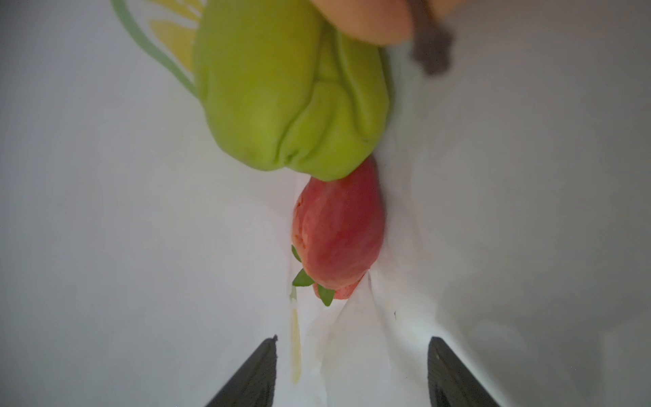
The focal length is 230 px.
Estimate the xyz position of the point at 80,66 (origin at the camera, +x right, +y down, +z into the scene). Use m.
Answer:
(-0.228, -0.117, 0.201)

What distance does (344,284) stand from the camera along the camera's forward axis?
12.9 cm

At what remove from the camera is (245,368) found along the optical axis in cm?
7.5

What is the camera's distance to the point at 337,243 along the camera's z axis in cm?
11.2

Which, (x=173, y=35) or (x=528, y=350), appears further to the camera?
(x=173, y=35)

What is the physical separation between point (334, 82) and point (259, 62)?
0.02m

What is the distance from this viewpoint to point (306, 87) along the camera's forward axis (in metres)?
0.07

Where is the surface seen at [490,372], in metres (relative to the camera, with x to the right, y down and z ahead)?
(0.059, 0.061, 0.090)

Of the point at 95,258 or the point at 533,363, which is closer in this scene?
the point at 533,363

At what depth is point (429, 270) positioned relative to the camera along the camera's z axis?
0.10m

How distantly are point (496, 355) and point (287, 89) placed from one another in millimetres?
114

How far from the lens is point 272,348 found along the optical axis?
0.289ft

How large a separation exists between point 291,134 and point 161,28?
9.24 inches

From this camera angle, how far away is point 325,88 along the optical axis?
74 millimetres

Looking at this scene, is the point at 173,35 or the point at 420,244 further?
the point at 173,35

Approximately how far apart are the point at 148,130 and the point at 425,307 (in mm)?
319

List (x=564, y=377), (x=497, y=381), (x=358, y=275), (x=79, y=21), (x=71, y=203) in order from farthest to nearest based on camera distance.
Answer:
(x=71, y=203)
(x=79, y=21)
(x=358, y=275)
(x=497, y=381)
(x=564, y=377)

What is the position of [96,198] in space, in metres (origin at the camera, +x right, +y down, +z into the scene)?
(-0.290, -0.010, 0.271)

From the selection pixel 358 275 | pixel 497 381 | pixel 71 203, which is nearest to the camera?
pixel 497 381

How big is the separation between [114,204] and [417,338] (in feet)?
1.20

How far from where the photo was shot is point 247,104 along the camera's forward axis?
7.4 cm

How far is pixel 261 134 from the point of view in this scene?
7.8 cm
